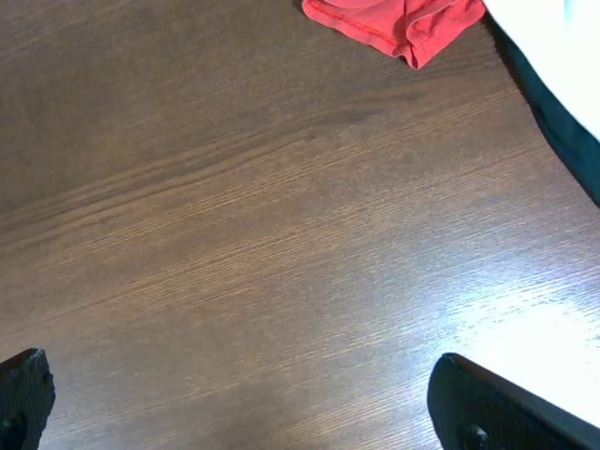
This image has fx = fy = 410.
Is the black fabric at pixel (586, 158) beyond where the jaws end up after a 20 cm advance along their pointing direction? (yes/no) yes
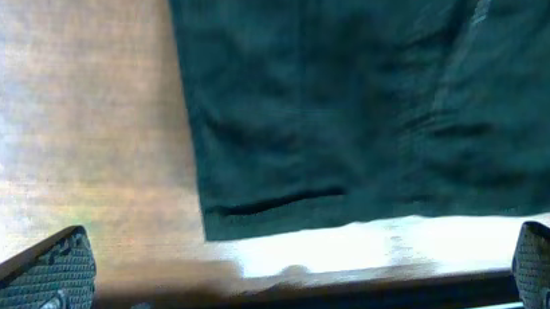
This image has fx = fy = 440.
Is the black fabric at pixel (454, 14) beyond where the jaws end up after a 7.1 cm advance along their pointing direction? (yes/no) yes
